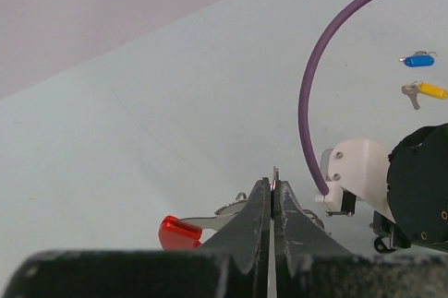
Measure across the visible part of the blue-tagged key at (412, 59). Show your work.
Physical span ~ 5.5 cm
Endpoints: (400, 59), (433, 59)
Span in the image = 433 - 400 = 33 px
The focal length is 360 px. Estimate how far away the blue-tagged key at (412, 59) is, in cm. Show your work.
Distance = focal length * physical span / span in the image = 360 * 5.5 / 33 = 60.0 cm
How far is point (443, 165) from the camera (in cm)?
19.2
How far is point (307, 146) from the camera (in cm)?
25.9
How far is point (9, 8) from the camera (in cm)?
54.4
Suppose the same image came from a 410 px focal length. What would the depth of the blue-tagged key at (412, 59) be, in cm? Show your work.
Distance = focal length * physical span / span in the image = 410 * 5.5 / 33 = 68.3 cm
